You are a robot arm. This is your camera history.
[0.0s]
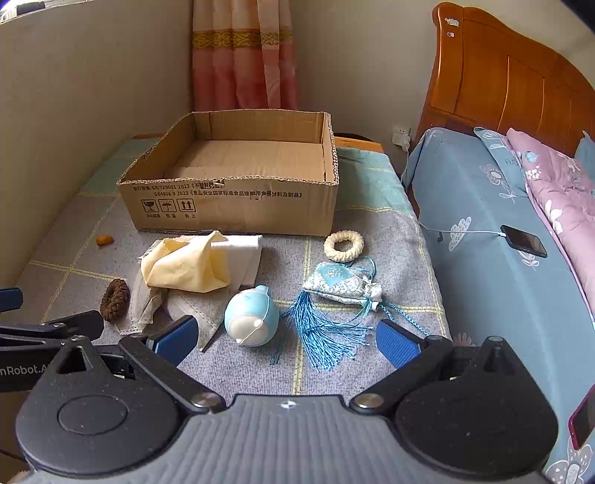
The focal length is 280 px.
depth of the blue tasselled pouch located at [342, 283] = 256 mm
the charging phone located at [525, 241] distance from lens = 509 mm
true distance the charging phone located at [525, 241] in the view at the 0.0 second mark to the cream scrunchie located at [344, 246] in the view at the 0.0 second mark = 564 mm
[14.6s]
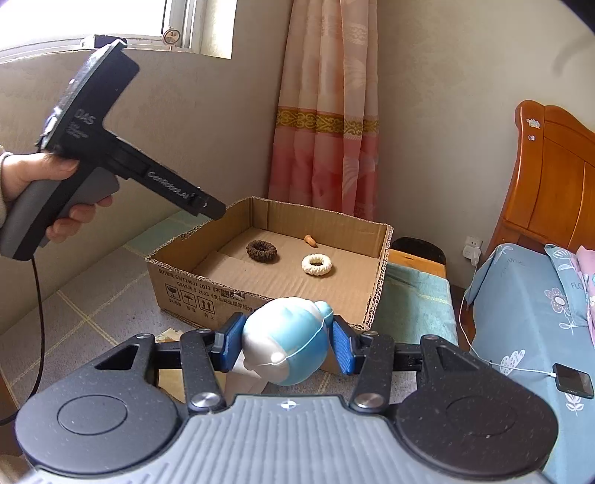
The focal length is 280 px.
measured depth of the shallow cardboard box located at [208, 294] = 270 mm
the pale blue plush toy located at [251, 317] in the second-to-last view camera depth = 207 mm
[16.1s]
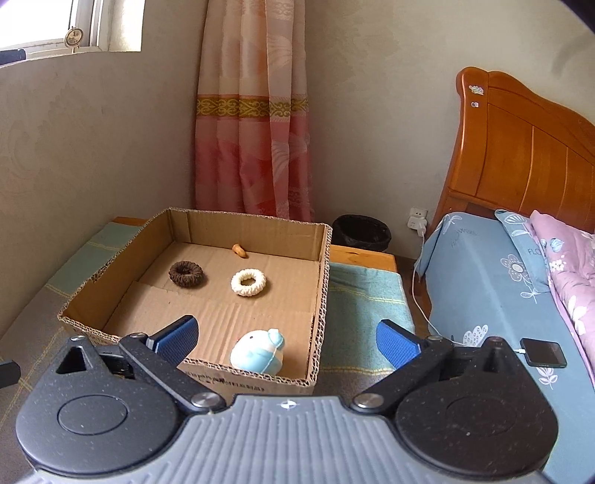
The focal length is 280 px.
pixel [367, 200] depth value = 1201 mm
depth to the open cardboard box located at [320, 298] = 258 mm
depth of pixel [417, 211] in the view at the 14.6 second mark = 1158 mm
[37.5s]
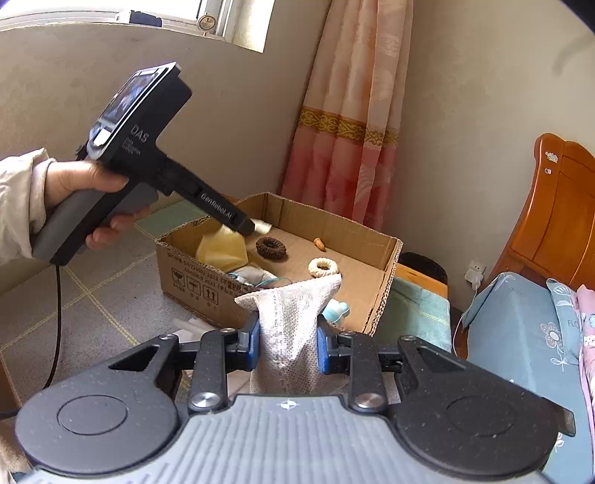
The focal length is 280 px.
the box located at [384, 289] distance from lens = 293 mm
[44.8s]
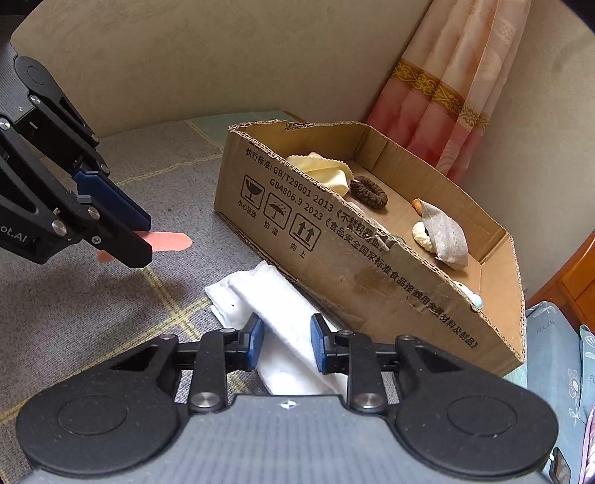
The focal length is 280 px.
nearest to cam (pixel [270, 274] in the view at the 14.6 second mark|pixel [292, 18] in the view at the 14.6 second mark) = pixel [270, 274] in the view at the 14.6 second mark
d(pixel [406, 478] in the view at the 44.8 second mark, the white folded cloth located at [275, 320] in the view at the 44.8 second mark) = 105 mm
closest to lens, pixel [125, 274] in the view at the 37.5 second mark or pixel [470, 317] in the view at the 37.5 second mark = pixel [125, 274] in the view at the 37.5 second mark
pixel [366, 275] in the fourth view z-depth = 422 mm
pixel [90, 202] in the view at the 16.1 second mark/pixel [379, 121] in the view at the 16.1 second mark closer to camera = pixel [90, 202] in the view at the 16.1 second mark
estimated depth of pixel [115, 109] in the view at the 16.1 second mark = 421 mm
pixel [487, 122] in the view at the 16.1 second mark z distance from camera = 765 mm
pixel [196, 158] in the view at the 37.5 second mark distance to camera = 556 mm
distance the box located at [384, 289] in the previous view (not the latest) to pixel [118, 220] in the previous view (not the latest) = 269 mm
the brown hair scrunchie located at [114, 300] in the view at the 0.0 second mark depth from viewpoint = 226 mm
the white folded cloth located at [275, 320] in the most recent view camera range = 134 mm
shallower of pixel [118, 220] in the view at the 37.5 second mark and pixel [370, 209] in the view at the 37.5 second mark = pixel [118, 220] in the view at the 37.5 second mark
